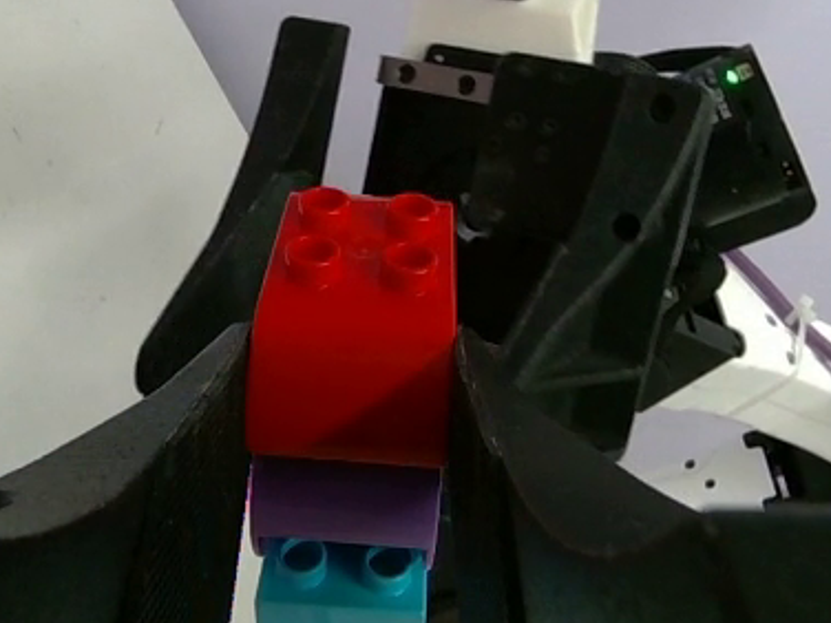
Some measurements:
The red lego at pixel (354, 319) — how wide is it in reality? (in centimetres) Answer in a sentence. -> In reality, the red lego at pixel (354, 319) is 3.0 cm wide.
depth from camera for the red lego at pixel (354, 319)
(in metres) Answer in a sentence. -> Along the camera's viewing axis, the red lego at pixel (354, 319) is 0.131 m out.
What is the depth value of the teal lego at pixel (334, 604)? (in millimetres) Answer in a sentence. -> The teal lego at pixel (334, 604) appears at a camera distance of 149 mm.
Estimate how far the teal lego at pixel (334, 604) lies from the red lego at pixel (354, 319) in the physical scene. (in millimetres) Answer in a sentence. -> The red lego at pixel (354, 319) and the teal lego at pixel (334, 604) are 55 mm apart.
